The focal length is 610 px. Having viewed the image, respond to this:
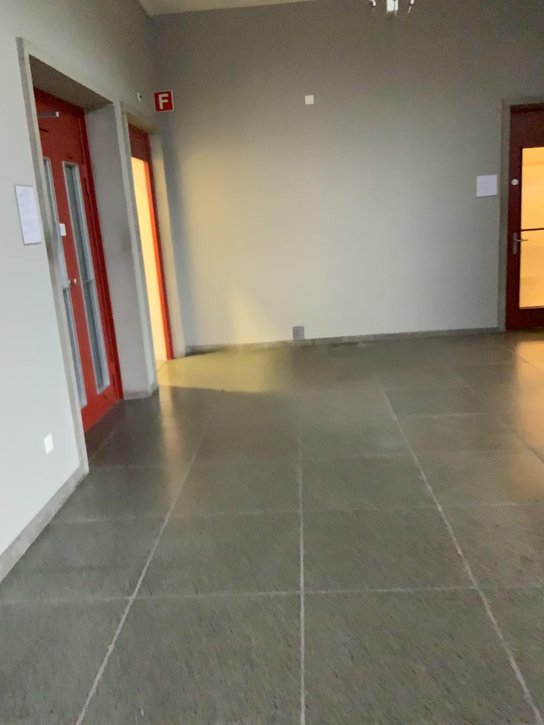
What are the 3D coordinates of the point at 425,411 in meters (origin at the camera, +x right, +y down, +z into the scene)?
(1.12, 0.41, 4.41)

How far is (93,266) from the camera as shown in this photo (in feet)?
15.5

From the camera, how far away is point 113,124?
4992 millimetres

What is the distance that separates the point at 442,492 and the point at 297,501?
75 cm

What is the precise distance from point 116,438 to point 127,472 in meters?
0.63

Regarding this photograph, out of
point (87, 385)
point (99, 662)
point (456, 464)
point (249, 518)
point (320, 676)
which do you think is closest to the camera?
point (320, 676)

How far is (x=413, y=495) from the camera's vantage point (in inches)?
124

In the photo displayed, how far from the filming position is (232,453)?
12.8ft

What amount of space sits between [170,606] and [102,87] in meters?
3.75

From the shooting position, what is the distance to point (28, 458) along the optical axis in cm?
304

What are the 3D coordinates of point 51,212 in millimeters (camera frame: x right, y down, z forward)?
(-1371, -887, 3777)

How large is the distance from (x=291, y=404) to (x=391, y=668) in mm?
2864

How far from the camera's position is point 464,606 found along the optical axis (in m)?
2.27

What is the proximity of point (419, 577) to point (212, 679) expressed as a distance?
0.94 meters

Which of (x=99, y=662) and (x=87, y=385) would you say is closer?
(x=99, y=662)

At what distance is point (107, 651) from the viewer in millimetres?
2148

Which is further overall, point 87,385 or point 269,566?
point 87,385

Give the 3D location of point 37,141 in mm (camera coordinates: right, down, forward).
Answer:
(-1249, -1138, 3234)

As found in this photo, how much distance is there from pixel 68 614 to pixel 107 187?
11.7 ft

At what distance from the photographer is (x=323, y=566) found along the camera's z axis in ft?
8.46

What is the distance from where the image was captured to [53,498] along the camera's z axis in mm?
3225

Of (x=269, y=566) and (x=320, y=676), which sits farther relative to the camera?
(x=269, y=566)

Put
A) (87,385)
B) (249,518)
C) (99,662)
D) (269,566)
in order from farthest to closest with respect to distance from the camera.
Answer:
(87,385)
(249,518)
(269,566)
(99,662)
